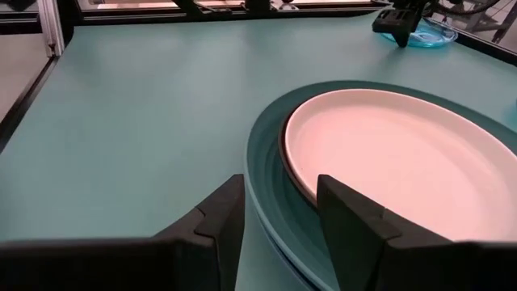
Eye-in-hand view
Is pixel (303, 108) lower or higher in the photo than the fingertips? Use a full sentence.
Pixel (303, 108) is higher in the photo.
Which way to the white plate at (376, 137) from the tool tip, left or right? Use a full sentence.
Measured against the claw, the white plate at (376, 137) lies right.
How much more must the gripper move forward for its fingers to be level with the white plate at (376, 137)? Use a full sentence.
Looking down the gripper's axis, the fingertips are behind the white plate at (376, 137) by 15.1cm.
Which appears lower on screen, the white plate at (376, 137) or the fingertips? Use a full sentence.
The fingertips are lower in the image.
